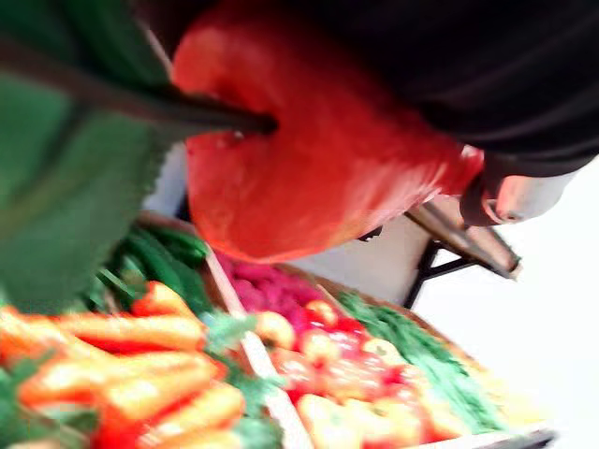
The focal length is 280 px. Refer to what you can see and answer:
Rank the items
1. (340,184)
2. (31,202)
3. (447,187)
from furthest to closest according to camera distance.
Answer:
1. (447,187)
2. (340,184)
3. (31,202)

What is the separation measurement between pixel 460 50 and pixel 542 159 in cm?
5.8

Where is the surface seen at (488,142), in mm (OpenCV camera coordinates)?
(57, -29, 90)

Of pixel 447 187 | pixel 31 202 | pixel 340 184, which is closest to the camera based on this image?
pixel 31 202

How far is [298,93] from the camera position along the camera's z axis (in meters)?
0.083

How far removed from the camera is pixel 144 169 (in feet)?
0.260

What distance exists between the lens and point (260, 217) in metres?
0.106

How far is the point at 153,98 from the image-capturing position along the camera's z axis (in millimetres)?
61

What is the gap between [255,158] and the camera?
0.097 metres

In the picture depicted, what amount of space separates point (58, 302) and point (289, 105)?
0.390 feet

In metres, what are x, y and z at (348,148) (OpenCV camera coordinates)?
(0.014, -0.028, 0.093)

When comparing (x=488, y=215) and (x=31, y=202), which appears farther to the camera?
(x=488, y=215)

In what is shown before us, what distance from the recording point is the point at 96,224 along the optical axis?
0.092 meters

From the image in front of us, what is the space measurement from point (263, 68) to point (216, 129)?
2.6 cm

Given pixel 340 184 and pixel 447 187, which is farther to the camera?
pixel 447 187

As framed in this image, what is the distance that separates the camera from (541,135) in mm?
82

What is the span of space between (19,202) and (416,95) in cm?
10.8

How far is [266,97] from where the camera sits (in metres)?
0.085

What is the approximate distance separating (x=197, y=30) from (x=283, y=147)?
41mm

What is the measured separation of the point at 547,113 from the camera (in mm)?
71

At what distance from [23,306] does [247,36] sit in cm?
12.3

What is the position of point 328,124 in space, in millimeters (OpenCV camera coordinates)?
(6, -34, 88)
